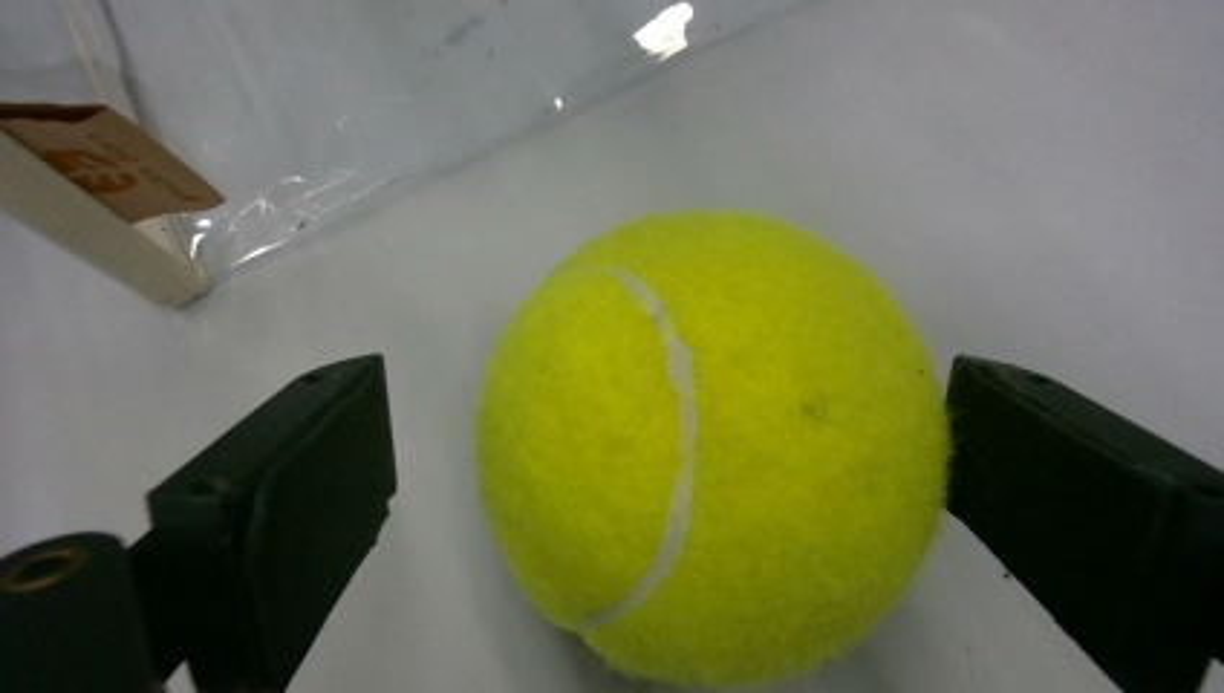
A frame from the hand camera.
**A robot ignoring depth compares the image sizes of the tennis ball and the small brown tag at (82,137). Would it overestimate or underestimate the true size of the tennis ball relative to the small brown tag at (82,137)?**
overestimate

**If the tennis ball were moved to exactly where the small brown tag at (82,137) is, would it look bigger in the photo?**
no

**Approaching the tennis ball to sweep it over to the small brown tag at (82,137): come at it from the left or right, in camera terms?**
right

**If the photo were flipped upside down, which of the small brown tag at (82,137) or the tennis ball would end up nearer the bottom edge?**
the small brown tag

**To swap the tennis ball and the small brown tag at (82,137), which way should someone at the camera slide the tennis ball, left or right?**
left

